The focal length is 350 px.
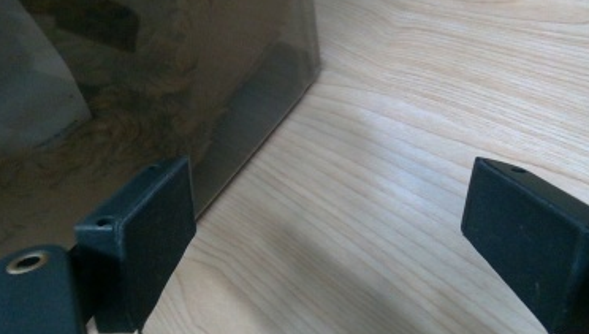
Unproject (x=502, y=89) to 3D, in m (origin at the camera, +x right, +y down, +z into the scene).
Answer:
(0.101, -0.038, 0.165)

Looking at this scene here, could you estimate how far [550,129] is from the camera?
149mm

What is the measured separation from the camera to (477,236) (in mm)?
93

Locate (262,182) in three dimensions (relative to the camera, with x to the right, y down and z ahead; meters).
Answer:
(-0.016, 0.008, 0.173)

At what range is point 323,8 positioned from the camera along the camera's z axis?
0.23m

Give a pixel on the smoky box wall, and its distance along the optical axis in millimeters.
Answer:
[157,72], 124 millimeters

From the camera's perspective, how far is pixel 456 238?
13.7cm

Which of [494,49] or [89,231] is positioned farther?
[494,49]

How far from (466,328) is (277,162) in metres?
0.11

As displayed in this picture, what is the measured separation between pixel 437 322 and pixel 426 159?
6.8cm

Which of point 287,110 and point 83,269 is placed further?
point 287,110

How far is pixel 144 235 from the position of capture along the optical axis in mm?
70

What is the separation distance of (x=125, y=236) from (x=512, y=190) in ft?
0.28

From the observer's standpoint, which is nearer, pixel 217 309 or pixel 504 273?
pixel 504 273

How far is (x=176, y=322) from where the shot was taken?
5.86 inches

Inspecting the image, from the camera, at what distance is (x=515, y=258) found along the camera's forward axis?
7.9cm

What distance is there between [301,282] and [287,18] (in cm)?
12.0

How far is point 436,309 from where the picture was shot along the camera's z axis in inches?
5.01
